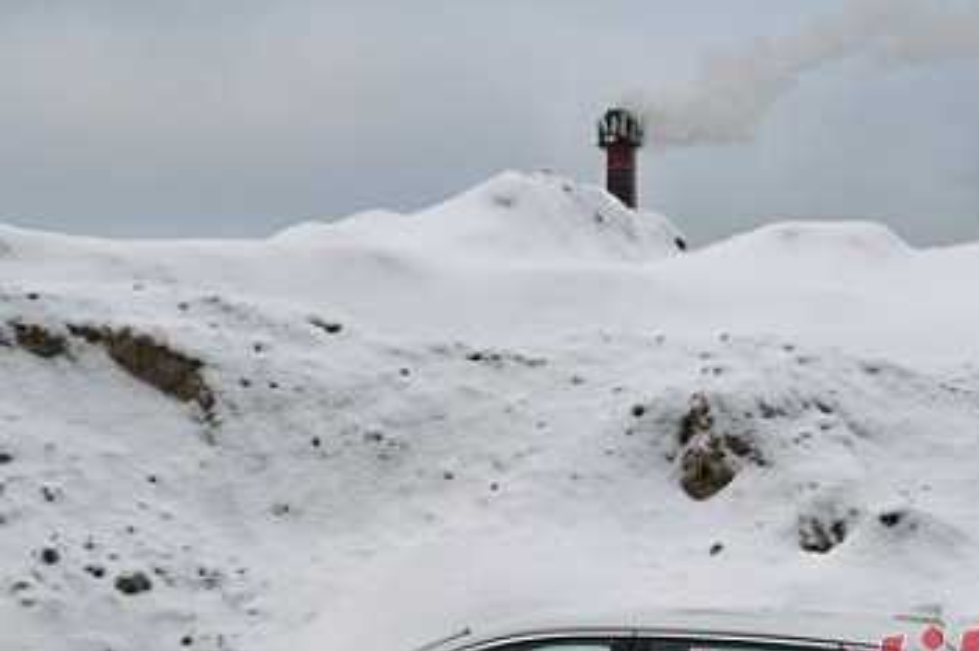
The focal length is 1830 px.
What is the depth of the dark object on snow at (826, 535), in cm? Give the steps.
Edges: (798, 533), (847, 533)
Physical size: about 37.1 cm
Size in pixels = 847 - 798 = 49 px
Distance from the camera = focal length * physical size / size in pixels = 1830 * 37.1 / 49 = 1385.6 cm
